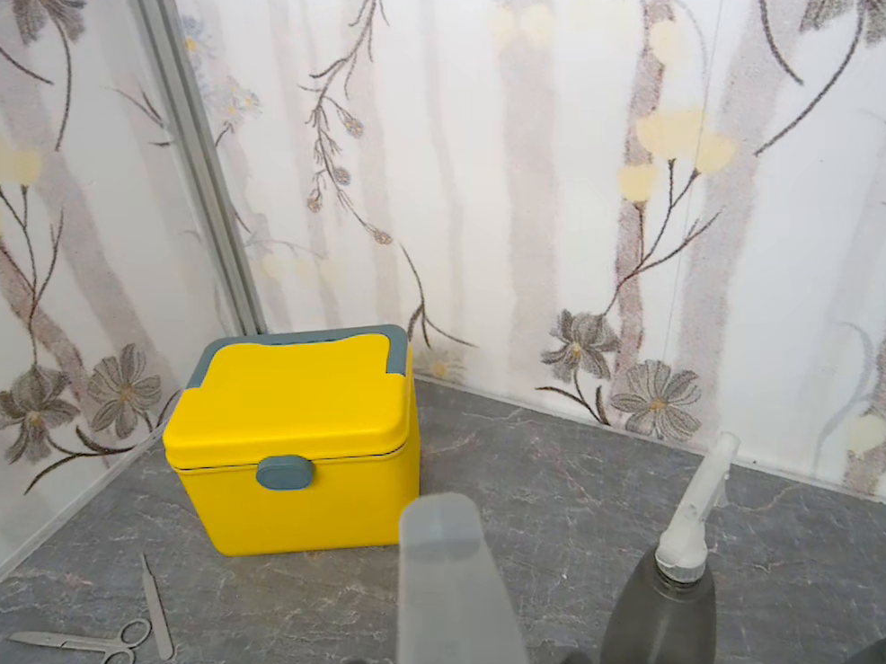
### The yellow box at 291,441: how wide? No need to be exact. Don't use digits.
Twenty-two centimetres

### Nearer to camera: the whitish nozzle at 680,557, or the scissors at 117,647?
The whitish nozzle

